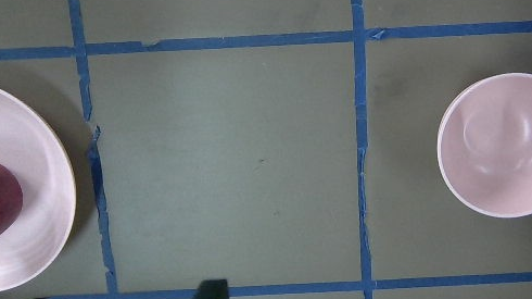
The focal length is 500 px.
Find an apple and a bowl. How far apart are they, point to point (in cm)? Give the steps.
Apple: at (8, 200), depth ~ 43.5 cm
Bowl: at (511, 132), depth ~ 45.2 cm
Offset across the image ~ 44.5 cm
Depth offset = 45.2 - 43.5 = 1.7 cm
Straight-line distance = sqrt(offset across the image**2 + depth offset**2) = sqrt(44.5**2 + 1.7**2) = 44.5 cm
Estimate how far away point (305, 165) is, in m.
0.460
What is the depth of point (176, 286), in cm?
48.0
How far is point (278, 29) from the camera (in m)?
0.437
